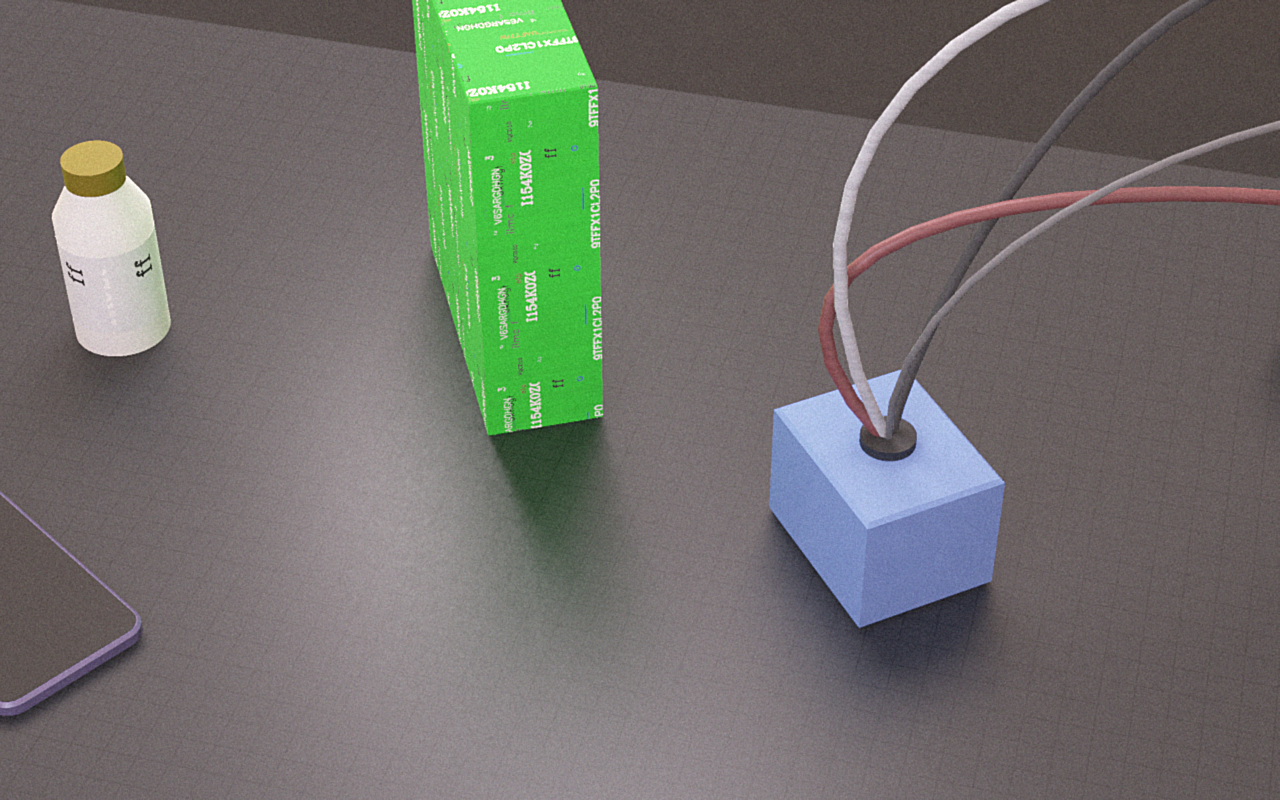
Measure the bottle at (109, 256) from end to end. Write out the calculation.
Real size ≈ 11.2 cm
Edge pixels: (88, 141), (128, 354)
Size in the image = √((128 - 88)² + (354 - 141)²) = 217 px
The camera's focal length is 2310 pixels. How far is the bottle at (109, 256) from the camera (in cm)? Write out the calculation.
Depth = focal length × real size / size in the image = 2310 × 11.2 / 217 = 119.2 cm
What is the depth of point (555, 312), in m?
1.094
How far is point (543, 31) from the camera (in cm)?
105.1
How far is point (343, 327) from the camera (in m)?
1.198
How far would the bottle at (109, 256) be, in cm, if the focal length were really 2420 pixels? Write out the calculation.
Depth = focal length × real size / size in the image = 2420 × 11.2 / 217 = 124.9 cm
